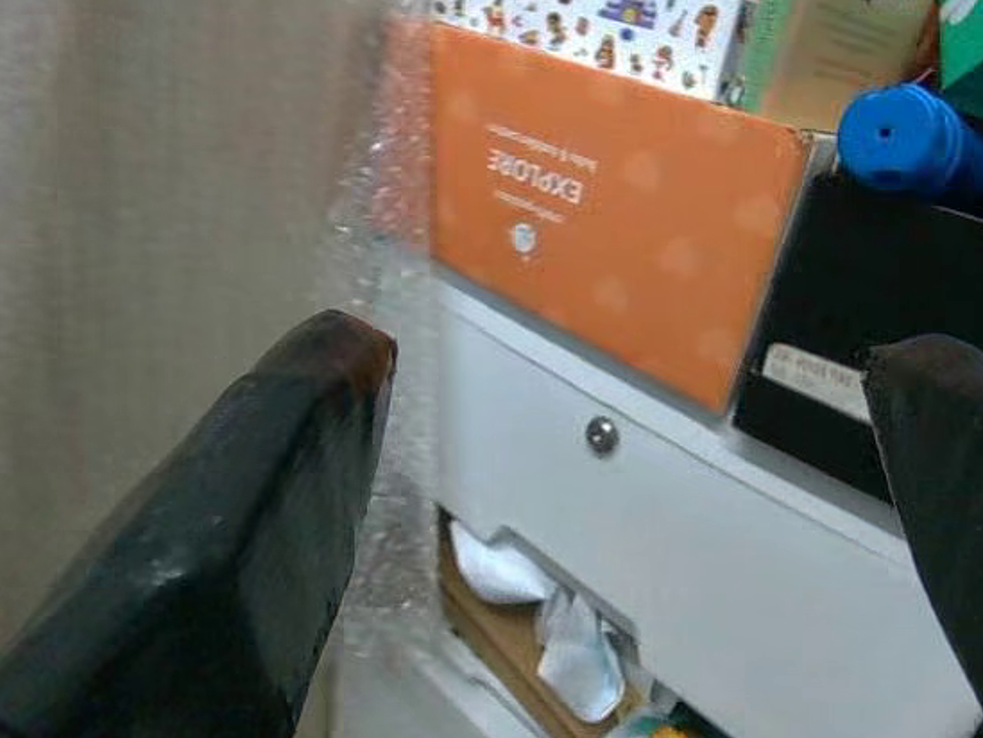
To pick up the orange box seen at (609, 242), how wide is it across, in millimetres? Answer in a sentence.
The orange box seen at (609, 242) has a width of 136 mm.

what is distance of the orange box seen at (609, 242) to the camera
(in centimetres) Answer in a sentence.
The estimated depth of the orange box seen at (609, 242) from the camera is 37.5 cm.

